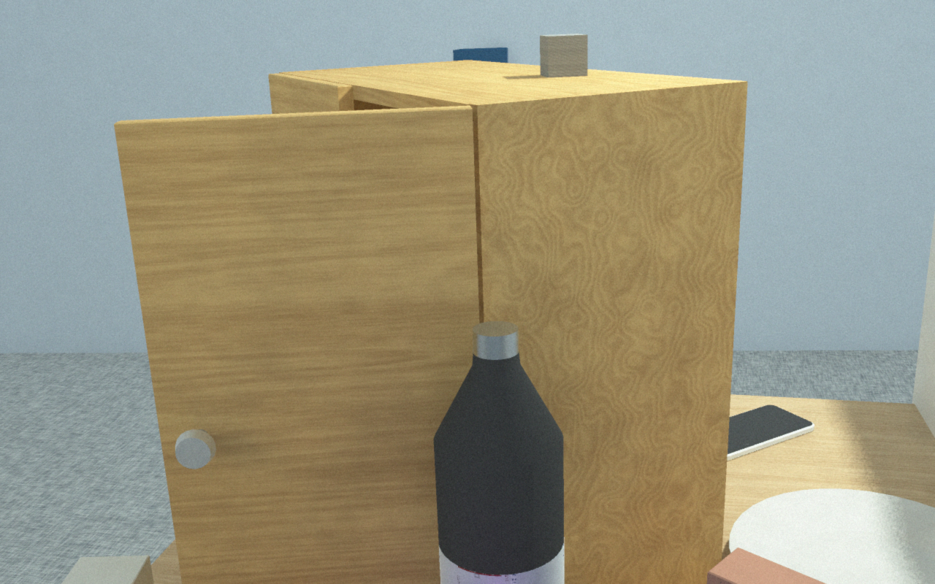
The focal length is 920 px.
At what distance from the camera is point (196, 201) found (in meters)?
0.61

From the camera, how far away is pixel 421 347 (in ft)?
2.14

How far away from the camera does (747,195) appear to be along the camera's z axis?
3.49 metres

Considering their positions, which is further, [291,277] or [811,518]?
[811,518]

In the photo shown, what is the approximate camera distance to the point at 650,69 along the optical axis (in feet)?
11.10

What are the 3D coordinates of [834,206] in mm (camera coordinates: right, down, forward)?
(1389, -325, 3477)

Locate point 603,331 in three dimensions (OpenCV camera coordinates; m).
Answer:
(0.105, 0.030, 0.710)

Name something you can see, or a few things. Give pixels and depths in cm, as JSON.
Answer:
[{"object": "block", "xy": [563, 55], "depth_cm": 81.7}]

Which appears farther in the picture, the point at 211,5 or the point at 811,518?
the point at 211,5

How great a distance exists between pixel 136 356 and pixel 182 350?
3.44 meters

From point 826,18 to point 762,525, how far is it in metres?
2.85

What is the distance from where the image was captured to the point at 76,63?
3.55 metres

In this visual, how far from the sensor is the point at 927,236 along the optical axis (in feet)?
11.42

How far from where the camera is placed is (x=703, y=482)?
804 millimetres

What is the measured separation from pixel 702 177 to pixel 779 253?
3010mm

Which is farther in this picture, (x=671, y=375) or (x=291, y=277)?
(x=671, y=375)

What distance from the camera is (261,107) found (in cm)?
354.2

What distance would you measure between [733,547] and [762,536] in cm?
4.6
